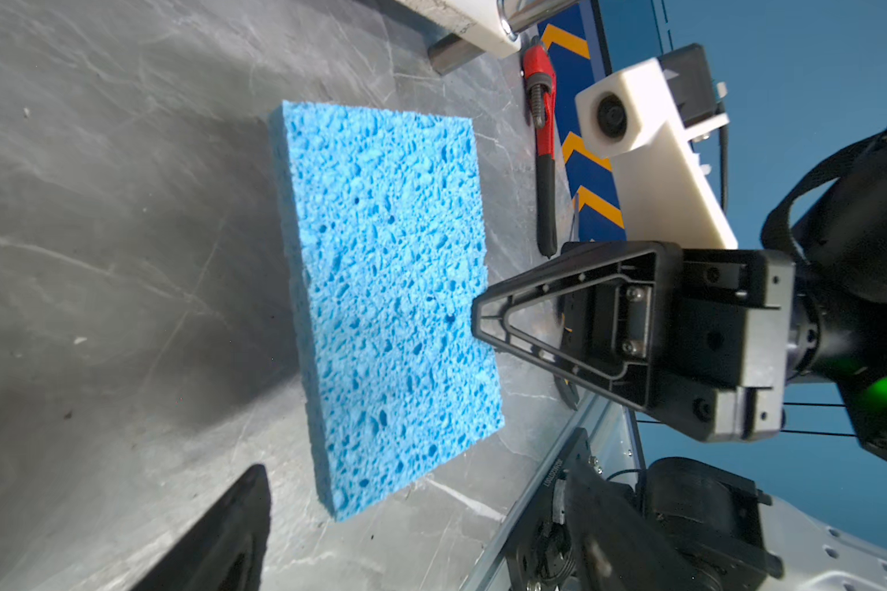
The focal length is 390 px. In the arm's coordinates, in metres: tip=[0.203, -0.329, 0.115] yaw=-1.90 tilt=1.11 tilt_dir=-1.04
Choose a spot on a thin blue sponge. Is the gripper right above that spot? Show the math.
Thin blue sponge: pixel (389, 294)
Going straight down, the gripper lands at: (224, 446)
Error right in the image ≈ 0.019 m
Error up in the image ≈ 0.051 m
Image right, in the arm's axes = (cos(yaw), sin(yaw)) = (cos(-1.90), sin(-1.90)) = (-0.323, -0.946)
Image up, in the arm's axes = (-sin(yaw), cos(yaw)) = (0.946, -0.323)
Move = error right × image right + error up × image up = 0.019 × (-0.323, -0.946) + 0.051 × (0.946, -0.323) = (0.042, -0.034) m
New position = tip + move = (0.203, -0.329) + (0.042, -0.034) = (0.245, -0.363) m
Distance to move = √(0.042² + (-0.034)²) = 0.054 m
Lined up (within 0.02 m)? 0.054 ≥ 0.02, so no
